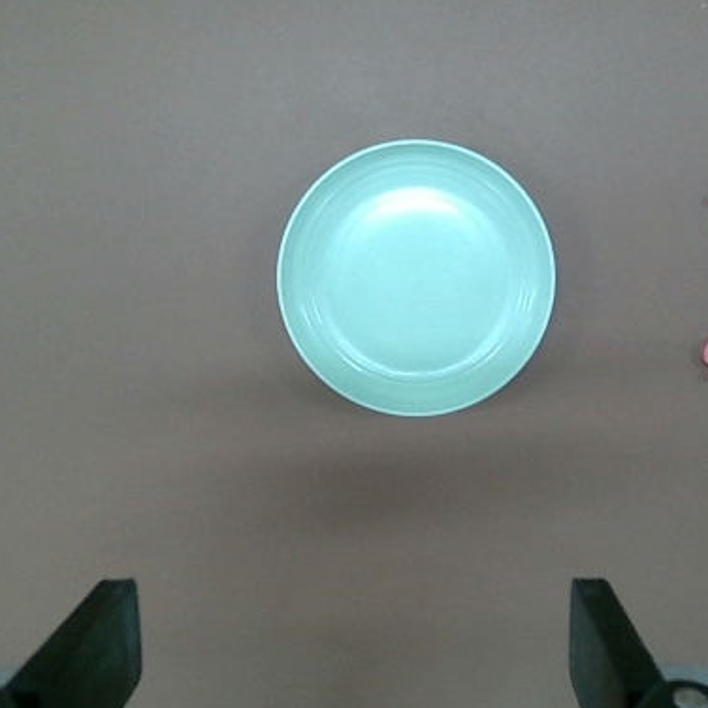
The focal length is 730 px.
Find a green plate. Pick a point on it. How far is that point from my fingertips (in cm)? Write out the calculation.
Where the fingertips would meet: at (357, 594), depth ~ 16.4 cm
Green plate: at (417, 272), depth ~ 53.9 cm
Ahead = object depth - fingertip depth = 53.9 - 16.4 = 37.5 cm
Right of the fingertips ~ 2.1 cm
Down from the fingertips ~ -9.7 cm
Straight-line distance = sqrt(ahead**2 + right**2 + down**2) = sqrt(37.5**2 + 2.1**2 + (-9.7)**2) = 38.8 cm
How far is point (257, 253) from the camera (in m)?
0.543
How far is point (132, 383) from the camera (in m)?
0.559
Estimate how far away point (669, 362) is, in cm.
55.2
